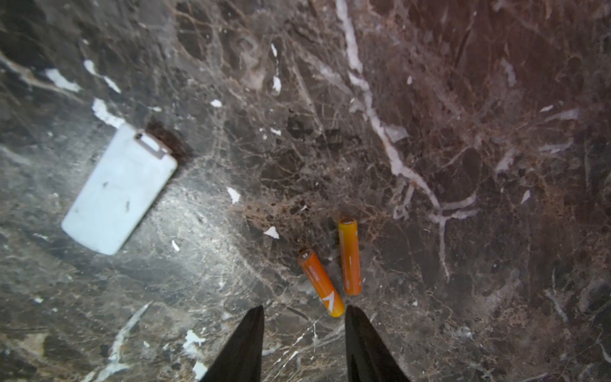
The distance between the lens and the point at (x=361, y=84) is 10.6 centimetres.
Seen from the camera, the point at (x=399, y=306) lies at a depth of 14.8 centimetres.
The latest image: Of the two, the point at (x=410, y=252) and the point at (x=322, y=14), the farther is the point at (x=410, y=252).
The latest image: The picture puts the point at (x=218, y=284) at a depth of 12.2 centimetres.
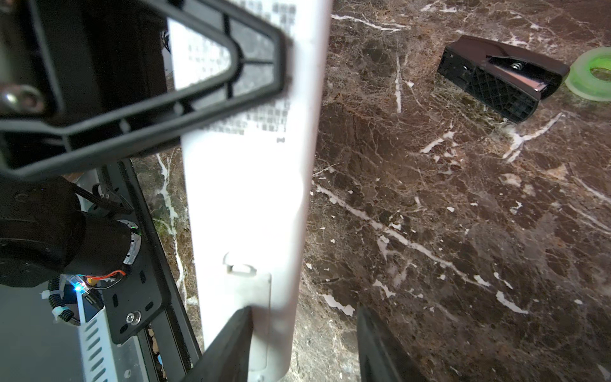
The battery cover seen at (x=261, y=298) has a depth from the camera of 9.3 centimetres.
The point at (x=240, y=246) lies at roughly 8.6 centimetres from the camera.
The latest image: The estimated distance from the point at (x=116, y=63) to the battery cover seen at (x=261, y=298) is 10.0 centimetres.
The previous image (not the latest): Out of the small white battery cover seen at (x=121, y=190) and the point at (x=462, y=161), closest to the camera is the small white battery cover seen at (x=121, y=190).
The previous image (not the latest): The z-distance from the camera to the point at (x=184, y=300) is 12.2 centimetres.
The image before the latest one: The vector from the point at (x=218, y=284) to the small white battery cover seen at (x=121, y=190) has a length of 6.5 centimetres.
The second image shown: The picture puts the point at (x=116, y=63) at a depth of 7.6 centimetres.
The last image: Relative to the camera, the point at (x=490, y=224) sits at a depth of 19.1 centimetres.
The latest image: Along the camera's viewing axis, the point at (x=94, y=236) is 22.6 centimetres out.
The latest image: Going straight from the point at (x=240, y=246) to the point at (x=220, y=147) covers 3.7 centimetres.
